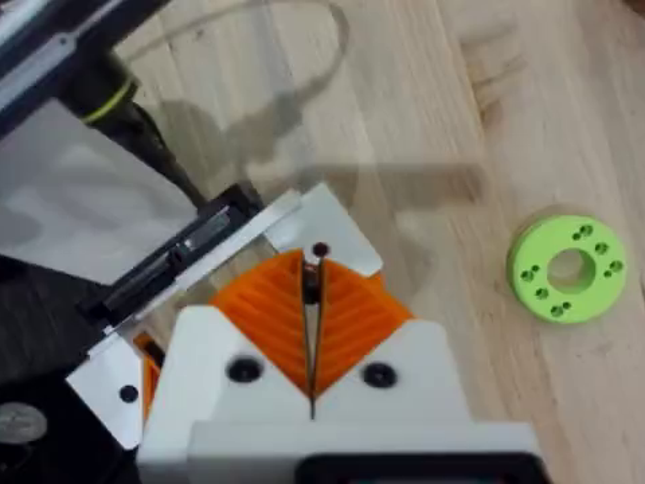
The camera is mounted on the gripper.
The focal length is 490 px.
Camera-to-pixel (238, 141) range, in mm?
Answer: Roughly 415 mm from the viewpoint.
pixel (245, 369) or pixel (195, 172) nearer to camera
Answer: The closer one is pixel (245, 369).
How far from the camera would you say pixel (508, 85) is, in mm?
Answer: Around 404 mm.
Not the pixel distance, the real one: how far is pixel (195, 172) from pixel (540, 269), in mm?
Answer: Roughly 297 mm in a straight line.
